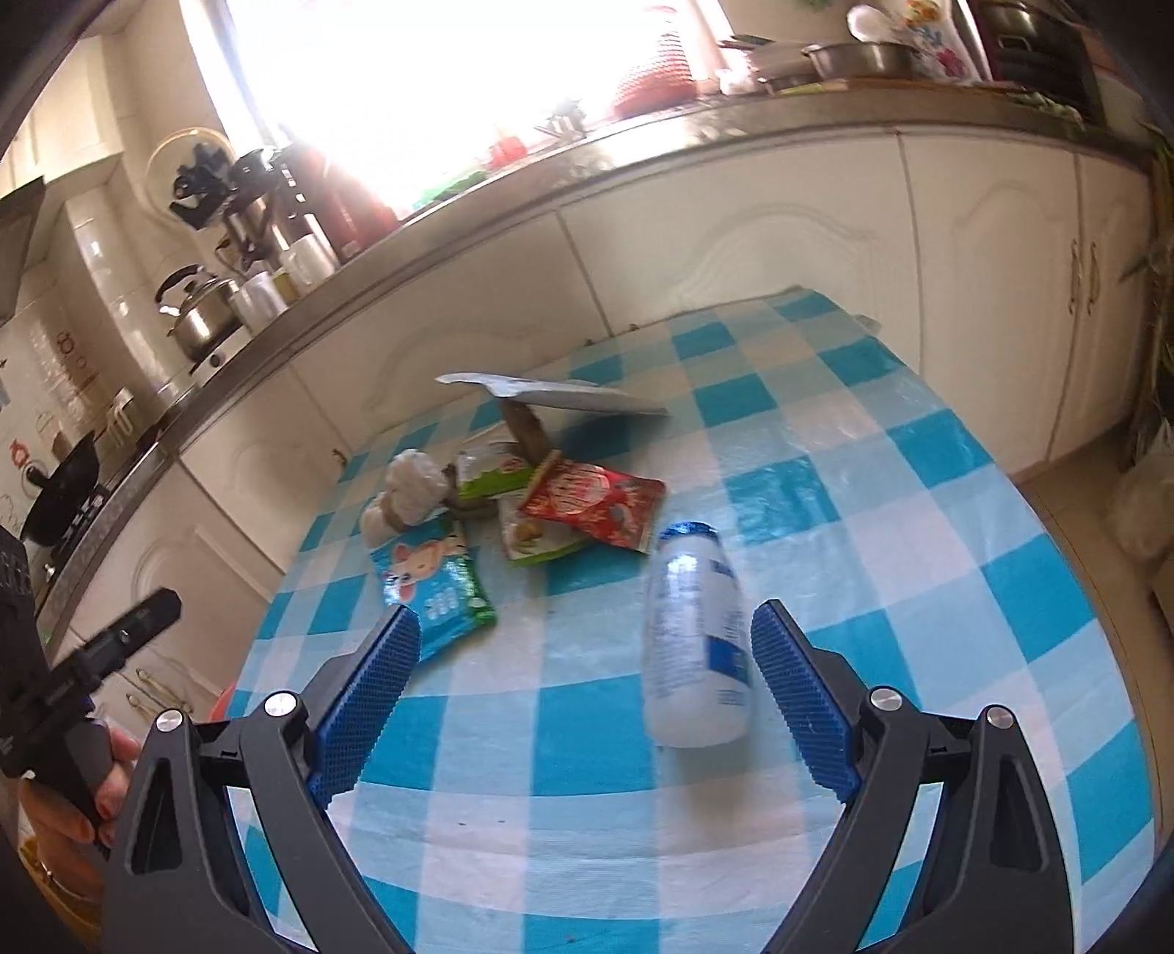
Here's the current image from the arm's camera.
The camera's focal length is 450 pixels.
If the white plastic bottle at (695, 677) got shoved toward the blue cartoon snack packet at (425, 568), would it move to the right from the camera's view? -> no
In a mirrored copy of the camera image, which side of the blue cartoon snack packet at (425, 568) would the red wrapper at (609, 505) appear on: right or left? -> left
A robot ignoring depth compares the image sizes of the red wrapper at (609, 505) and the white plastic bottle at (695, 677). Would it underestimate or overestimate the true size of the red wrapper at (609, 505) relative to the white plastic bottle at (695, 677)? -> underestimate
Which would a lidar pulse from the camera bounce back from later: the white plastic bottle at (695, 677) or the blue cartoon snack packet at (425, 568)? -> the blue cartoon snack packet
